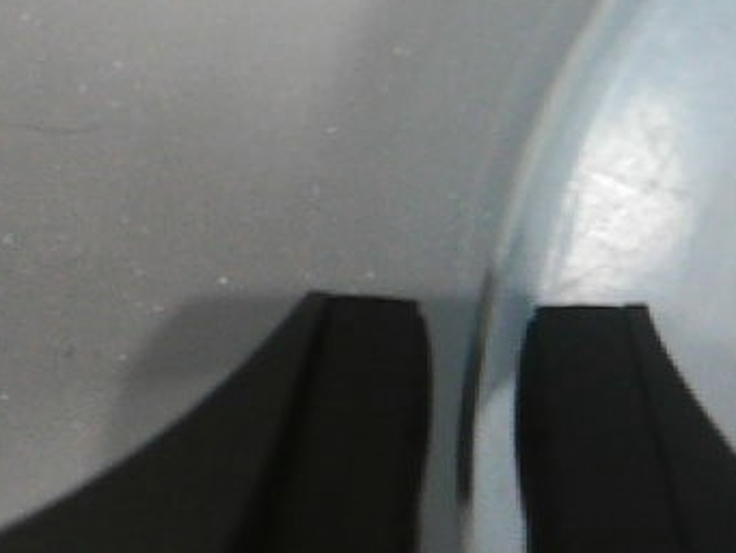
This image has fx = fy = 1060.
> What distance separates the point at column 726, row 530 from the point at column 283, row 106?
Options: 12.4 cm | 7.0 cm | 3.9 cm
7.0 cm
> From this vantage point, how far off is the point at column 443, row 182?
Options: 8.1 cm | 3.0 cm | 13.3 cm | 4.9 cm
13.3 cm
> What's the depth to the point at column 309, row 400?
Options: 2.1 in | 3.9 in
3.9 in
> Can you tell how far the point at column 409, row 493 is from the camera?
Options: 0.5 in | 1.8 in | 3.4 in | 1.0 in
3.4 in
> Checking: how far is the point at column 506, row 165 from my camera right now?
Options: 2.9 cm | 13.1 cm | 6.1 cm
13.1 cm
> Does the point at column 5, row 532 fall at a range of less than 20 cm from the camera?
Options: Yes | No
Yes
